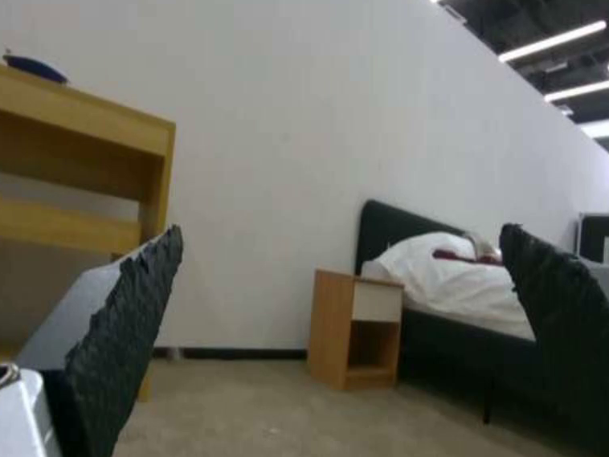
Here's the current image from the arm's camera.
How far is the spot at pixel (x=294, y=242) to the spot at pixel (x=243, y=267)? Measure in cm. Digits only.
32.4

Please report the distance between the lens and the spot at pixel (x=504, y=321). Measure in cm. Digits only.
166.3

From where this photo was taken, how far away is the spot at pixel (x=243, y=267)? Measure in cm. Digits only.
204.1

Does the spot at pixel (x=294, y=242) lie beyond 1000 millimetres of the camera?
yes

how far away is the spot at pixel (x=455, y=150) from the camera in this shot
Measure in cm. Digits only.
295.9

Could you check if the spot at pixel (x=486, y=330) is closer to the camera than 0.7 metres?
no

